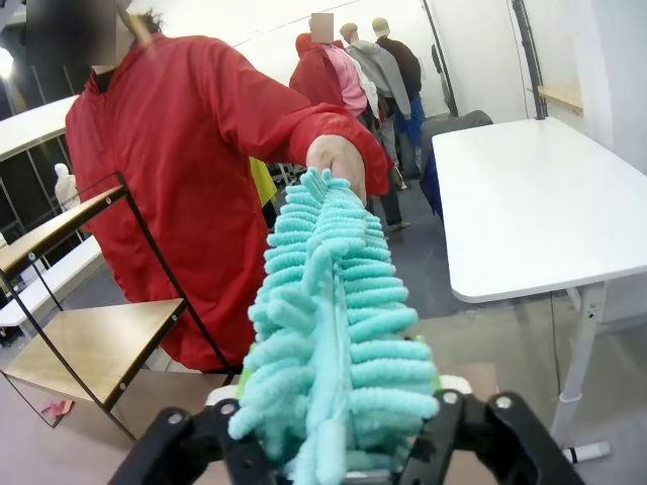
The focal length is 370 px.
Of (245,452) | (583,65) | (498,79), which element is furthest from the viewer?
(498,79)

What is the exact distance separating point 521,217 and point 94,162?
905 millimetres

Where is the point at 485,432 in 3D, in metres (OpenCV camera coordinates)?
(0.046, 0.051, 0.087)

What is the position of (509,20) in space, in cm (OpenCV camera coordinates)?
(169.7, -213.0, 257.1)

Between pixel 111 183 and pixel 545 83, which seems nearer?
pixel 111 183

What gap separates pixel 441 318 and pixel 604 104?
1.20 metres

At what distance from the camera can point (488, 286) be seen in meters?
0.55

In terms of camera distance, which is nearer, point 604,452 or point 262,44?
point 604,452

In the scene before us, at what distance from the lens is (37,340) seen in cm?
53.8

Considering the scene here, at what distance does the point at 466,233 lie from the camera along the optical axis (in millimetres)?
714

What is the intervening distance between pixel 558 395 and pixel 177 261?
1.36m

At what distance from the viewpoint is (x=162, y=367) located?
2223 millimetres

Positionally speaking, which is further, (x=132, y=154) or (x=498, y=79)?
(x=498, y=79)

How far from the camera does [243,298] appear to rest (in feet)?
2.42

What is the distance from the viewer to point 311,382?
0.10 meters

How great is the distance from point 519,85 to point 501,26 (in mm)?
595

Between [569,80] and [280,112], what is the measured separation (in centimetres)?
310.8

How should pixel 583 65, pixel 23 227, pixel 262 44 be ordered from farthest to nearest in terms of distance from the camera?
1. pixel 23 227
2. pixel 262 44
3. pixel 583 65

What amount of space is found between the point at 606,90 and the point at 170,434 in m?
1.44

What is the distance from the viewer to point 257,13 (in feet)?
13.38

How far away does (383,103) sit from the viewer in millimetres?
2840

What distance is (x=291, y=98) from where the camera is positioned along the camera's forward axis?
56.1cm

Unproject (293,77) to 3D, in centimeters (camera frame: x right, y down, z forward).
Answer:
(-18.9, -105.1, 202.2)
